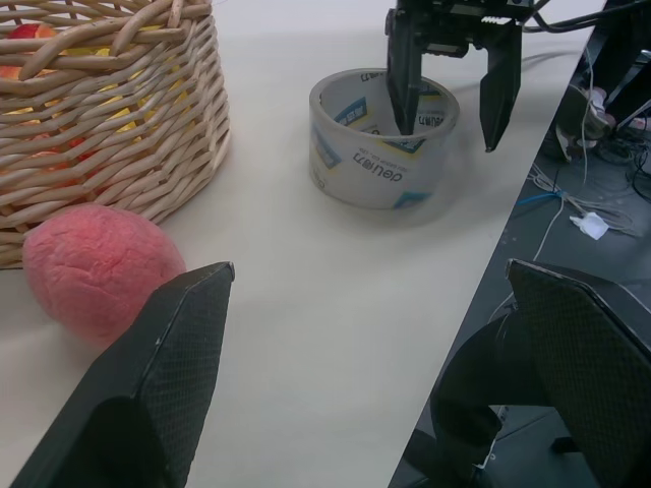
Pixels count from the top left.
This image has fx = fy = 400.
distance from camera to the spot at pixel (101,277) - 0.14 m
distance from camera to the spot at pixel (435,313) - 0.19 m
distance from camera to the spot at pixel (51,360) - 0.17 m
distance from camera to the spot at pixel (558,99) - 0.31 m
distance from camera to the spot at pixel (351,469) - 0.14 m
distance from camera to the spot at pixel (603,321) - 0.07 m
